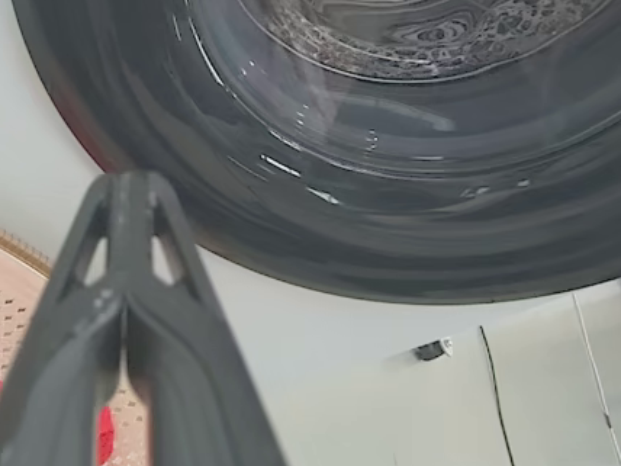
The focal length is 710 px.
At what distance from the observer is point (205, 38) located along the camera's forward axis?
43.8cm

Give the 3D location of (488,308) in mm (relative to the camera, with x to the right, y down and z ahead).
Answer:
(125, 54, 573)

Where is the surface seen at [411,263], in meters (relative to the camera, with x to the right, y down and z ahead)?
(0.068, 0.021, 0.542)

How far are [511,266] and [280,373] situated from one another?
22.7 cm

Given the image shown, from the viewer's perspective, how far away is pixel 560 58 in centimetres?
48.6

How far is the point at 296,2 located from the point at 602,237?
0.253m

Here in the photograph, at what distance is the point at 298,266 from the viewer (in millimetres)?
537

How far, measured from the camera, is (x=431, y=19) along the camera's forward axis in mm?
480

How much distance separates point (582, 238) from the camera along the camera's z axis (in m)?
0.526

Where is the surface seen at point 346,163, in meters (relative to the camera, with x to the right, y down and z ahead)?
(0.023, -0.049, 0.510)

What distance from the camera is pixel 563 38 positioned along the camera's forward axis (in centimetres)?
47.8

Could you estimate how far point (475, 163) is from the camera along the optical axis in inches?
20.48

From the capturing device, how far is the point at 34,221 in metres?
0.548

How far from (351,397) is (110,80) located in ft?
3.061

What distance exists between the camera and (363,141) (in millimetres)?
511

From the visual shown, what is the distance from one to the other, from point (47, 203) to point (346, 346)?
0.280 m
